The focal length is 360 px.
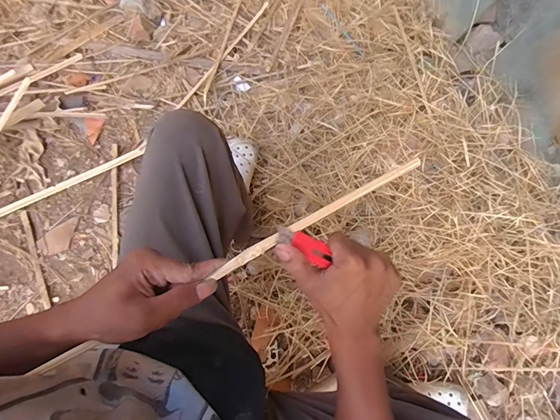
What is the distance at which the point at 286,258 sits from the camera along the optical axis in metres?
0.325

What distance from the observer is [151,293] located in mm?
312

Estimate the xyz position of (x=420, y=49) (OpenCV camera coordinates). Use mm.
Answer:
(403, -458, 1023)

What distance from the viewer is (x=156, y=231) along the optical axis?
51.4 centimetres

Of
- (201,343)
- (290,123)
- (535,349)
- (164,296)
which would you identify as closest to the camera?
(164,296)

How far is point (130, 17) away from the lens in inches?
41.89

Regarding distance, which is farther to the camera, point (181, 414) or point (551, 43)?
point (551, 43)

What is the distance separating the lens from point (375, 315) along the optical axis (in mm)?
361

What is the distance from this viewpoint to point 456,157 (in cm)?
91.9

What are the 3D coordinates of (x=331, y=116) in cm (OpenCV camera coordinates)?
(14.1, -25.1, 97.1)

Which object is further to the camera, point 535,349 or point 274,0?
point 274,0

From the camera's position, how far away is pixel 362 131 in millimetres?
941

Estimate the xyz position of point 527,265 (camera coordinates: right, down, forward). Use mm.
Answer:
(578, 129, 808)

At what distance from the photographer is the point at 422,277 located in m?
0.814

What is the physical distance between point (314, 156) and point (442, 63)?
0.458 metres

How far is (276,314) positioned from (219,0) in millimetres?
928

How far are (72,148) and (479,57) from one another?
1204 millimetres

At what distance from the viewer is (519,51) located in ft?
3.021

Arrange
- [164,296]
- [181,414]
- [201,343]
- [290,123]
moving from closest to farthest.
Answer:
[164,296] < [181,414] < [201,343] < [290,123]

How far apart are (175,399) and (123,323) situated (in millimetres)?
187

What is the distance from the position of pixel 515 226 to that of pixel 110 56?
1.156 meters

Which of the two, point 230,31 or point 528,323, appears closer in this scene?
point 528,323

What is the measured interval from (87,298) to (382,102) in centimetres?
85.3
